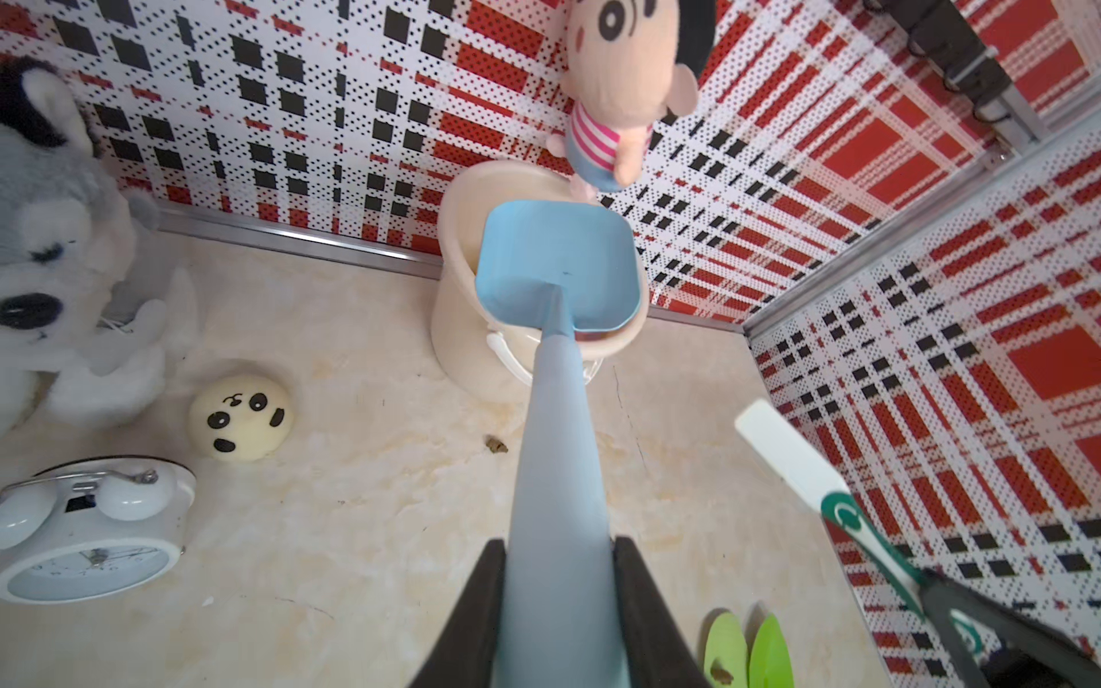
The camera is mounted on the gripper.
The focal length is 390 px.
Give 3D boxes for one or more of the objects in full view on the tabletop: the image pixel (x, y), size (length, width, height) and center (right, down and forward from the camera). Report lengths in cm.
- yellow panda ball: [239, 418], [6.6, 5.8, 4.6], [-25.8, 6.2, 33.0] cm

